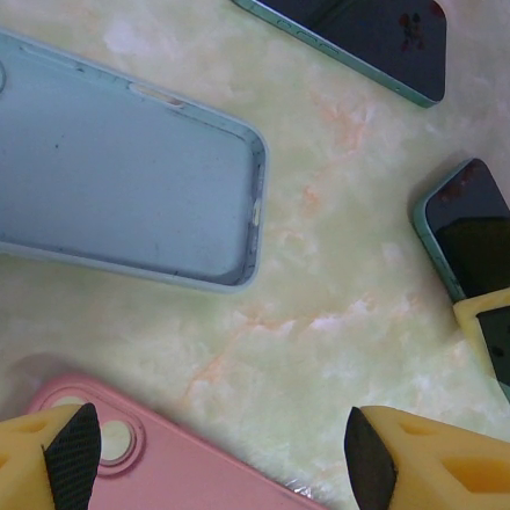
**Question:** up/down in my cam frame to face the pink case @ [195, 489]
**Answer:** down

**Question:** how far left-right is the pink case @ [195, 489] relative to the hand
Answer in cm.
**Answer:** left: 1.0 cm

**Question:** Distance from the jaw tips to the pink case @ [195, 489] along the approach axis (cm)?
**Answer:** 3.5 cm

